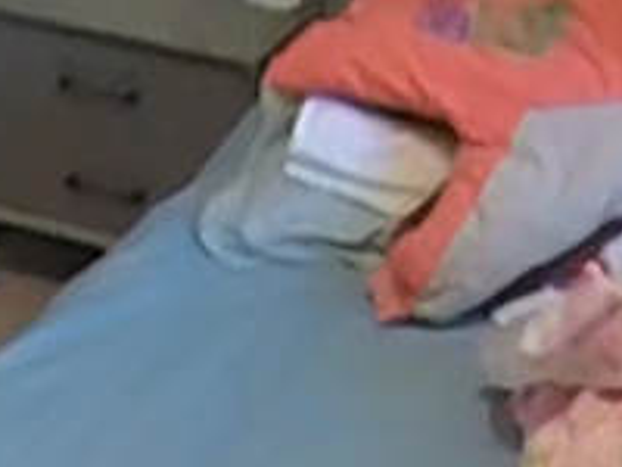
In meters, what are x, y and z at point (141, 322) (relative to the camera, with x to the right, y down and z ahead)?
(-0.159, 0.084, 1.666)

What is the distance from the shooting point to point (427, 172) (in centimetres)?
179.5

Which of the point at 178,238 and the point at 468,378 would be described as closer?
the point at 468,378

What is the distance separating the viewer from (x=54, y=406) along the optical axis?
1.59 m

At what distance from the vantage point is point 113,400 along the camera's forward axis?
159.9 centimetres

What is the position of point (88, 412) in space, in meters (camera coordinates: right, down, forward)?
(-0.199, 0.161, 1.589)

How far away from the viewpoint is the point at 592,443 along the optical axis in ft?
4.74

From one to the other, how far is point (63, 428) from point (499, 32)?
0.65 meters

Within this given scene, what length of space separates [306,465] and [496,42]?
54.6 centimetres

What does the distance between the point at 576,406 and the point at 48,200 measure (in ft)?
3.85

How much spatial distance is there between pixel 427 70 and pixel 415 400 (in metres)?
0.38

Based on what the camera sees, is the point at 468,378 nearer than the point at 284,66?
Yes

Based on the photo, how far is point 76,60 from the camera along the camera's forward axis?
236.0cm

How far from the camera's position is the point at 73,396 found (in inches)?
62.69

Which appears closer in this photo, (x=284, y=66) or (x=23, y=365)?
(x=23, y=365)

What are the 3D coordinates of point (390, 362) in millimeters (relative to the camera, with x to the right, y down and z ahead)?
(75, 122, 1649)

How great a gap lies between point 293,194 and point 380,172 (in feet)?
0.33

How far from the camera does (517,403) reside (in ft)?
5.14

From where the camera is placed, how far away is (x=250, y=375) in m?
1.64

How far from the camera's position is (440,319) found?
5.656 ft

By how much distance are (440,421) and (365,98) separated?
1.307ft
